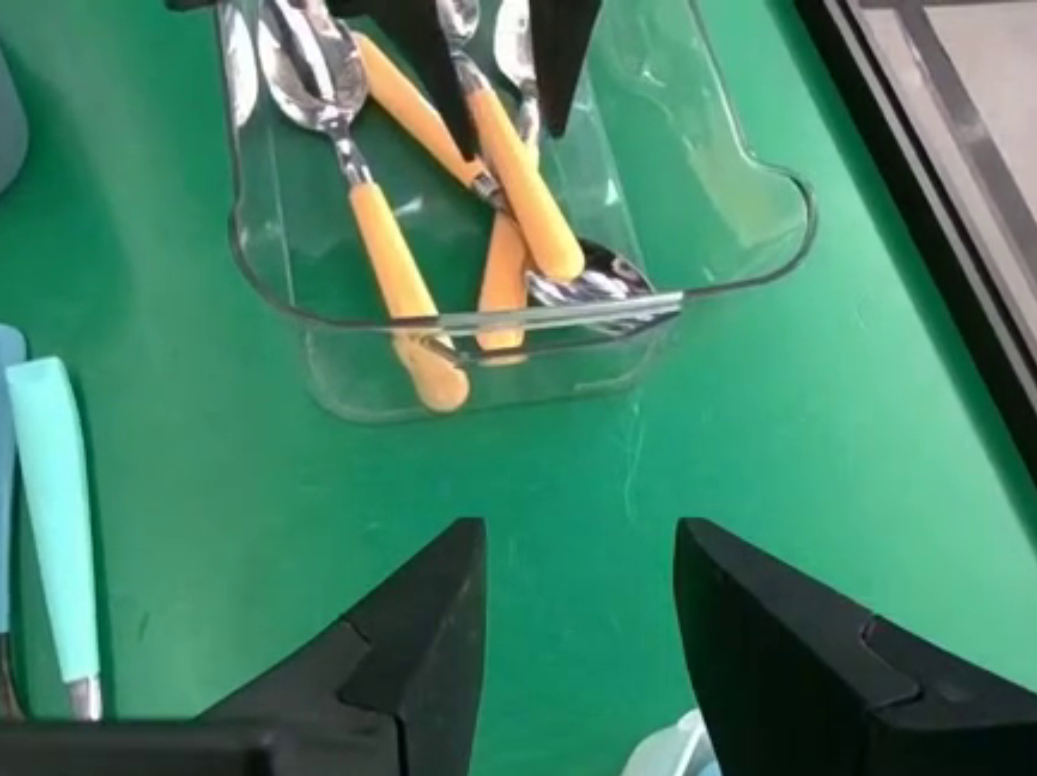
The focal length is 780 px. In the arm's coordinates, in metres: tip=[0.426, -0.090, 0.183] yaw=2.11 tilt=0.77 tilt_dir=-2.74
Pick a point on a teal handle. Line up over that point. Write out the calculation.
Teal handle: pixel (46, 422)
Where the gripper would land: (484, 678)
Error right in the picture: about -0.152 m
Error up in the picture: about 0.077 m
Picture right, in the arm's axes = (cos(yaw), sin(yaw)) = (cos(2.11), sin(2.11)) = (-0.513, 0.858)
Picture up, in the arm's axes = (-sin(yaw), cos(yaw)) = (-0.858, -0.513)
Move = error right * picture right + error up * picture up = -0.152 * (-0.513, 0.858) + 0.077 * (-0.858, -0.513) = (0.012, -0.170) m
Goal = tip + move = (0.426, -0.090) + (0.012, -0.170) = (0.438, -0.260) m
Distance to move = sqrt(0.012^2 + (-0.170)^2) = 0.170 m
Lined up before moving (within 0.02 m)? 0.170 >= 0.02, so no
